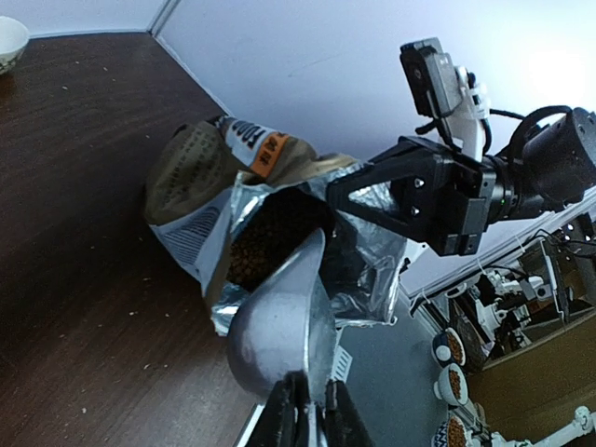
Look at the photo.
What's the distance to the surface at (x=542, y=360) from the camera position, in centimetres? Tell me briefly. The depth of the surface at (x=542, y=360) is 198 cm.
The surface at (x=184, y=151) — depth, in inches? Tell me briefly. The surface at (x=184, y=151) is at a depth of 11 in.
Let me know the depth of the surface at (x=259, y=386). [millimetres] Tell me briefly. Relative to the camera, the surface at (x=259, y=386) sits at a depth of 94 mm.
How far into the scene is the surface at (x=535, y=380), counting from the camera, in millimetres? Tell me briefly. The surface at (x=535, y=380) sits 1926 mm from the camera.
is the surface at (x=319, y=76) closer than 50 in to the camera Yes
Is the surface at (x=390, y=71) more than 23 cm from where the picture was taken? Yes
